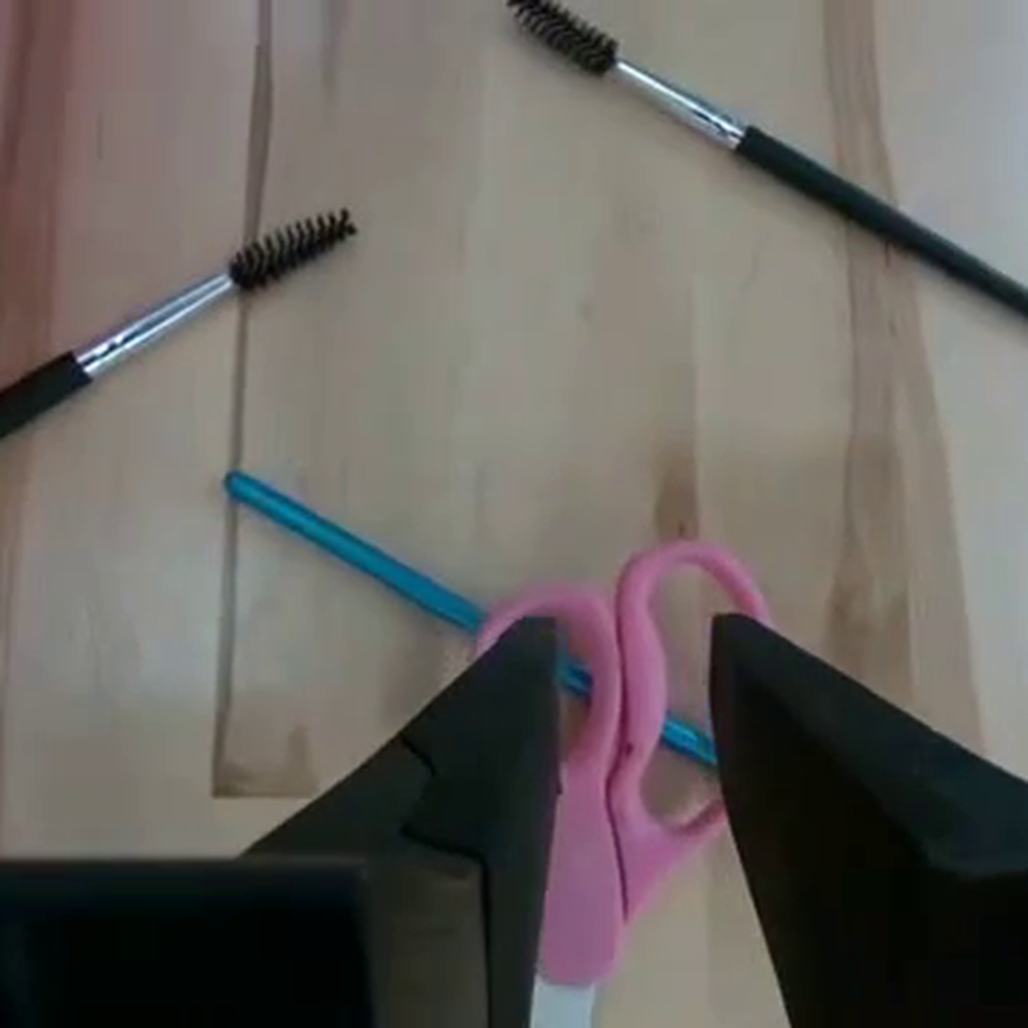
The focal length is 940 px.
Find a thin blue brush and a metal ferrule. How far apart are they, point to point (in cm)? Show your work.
Thin blue brush: pixel (247, 489), depth ≈ 16.7 cm
Metal ferrule: pixel (204, 295), depth ≈ 17.2 cm
Offset across the image ≈ 3.7 cm
Depth offset = 17.2 - 16.7 = 0.5 cm
Total distance = √(offset across the image² + depth offset²) = √(3.7² + 0.5²) = 3.7 cm
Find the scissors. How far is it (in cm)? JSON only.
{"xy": [615, 846], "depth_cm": 16.3}
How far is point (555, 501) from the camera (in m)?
0.18
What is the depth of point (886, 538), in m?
0.19
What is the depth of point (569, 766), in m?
0.16
